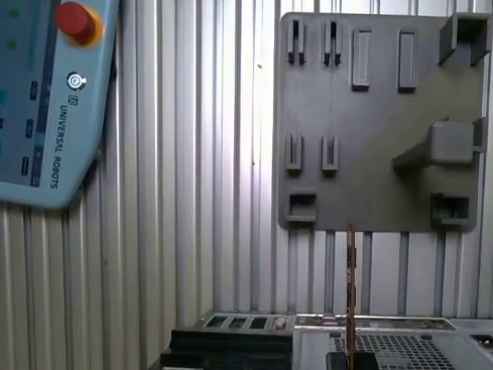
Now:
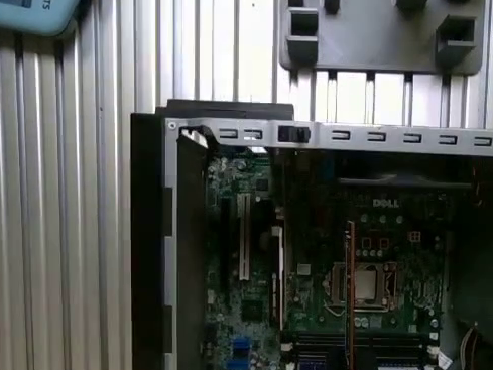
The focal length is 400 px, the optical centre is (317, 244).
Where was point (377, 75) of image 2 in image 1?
[374, 234]
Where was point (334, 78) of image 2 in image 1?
[332, 236]
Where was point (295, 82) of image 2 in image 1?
[294, 241]
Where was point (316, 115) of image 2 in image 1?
[314, 272]
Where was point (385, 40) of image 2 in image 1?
[382, 202]
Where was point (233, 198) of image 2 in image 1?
hidden
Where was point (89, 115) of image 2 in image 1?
[94, 273]
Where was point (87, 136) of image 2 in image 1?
[92, 293]
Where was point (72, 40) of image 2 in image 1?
[77, 205]
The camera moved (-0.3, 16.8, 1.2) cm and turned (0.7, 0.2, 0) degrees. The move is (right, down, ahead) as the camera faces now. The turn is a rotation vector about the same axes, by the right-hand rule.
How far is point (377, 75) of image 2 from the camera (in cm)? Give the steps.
In image 1: (374, 234)
Lens distortion: small
Without the rotation = (374, 234) rotated by (-0.7, -0.2, 0) degrees = (373, 239)
Parallax in y = 239 - 75 = 164 px
Pixels from centre = 239 - 244 = -5 px
Depth = (focal length · move down - pixels from centre · move ahead) / parallax = (400 · 16.8 - (-5) · 1.2) / 164 = (6720 - (-6)) / 164 = 6726 / 164 = 41.0 cm
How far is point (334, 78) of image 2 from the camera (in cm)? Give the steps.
In image 1: (332, 236)
Lens distortion: small
Without the rotation = (332, 236) rotated by (-0.7, -0.2, 0) degrees = (331, 241)
Parallax in y = 241 - 78 = 163 px
Pixels from centre = 241 - 244 = -3 px
Depth = (focal length · move down - pixels from centre · move ahead) / parallax = (400 · 16.8 - (-3) · 1.2) / 163 = (6720 - (-3.6)) / 163 = 6723.6 / 163 = 41.2 cm
